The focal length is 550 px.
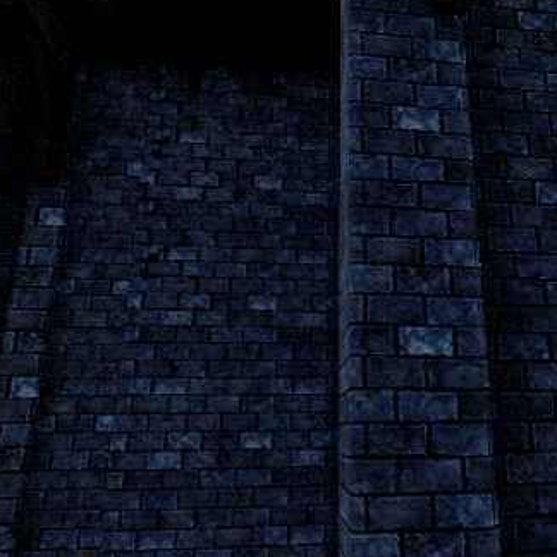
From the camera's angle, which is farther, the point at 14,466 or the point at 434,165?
the point at 14,466

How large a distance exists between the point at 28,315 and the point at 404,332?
15.9ft

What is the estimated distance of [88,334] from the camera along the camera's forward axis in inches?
259

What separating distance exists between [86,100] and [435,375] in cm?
607

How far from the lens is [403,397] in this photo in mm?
3060

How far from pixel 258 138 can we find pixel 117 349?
309cm

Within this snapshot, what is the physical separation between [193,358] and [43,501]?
2002 mm

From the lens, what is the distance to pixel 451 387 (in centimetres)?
307

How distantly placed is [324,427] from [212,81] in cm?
464

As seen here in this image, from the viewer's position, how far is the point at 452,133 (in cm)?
352

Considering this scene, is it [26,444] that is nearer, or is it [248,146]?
[26,444]

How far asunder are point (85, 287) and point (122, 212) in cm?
99

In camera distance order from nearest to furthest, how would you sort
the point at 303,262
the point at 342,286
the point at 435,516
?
the point at 435,516 < the point at 342,286 < the point at 303,262

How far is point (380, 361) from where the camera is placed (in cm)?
312

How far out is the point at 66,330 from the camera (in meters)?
6.59

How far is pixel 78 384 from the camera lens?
6422 millimetres

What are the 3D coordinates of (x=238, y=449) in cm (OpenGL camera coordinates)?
(-40, -186, -617)

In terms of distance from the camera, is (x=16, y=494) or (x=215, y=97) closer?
(x=16, y=494)

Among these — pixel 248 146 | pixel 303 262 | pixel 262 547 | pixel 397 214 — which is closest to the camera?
pixel 397 214

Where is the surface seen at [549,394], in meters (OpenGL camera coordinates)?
(1.75, -0.75, -3.31)

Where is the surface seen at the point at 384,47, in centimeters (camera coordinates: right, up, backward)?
(74, 159, -371)

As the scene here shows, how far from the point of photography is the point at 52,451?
6235 millimetres

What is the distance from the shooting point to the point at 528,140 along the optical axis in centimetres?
382
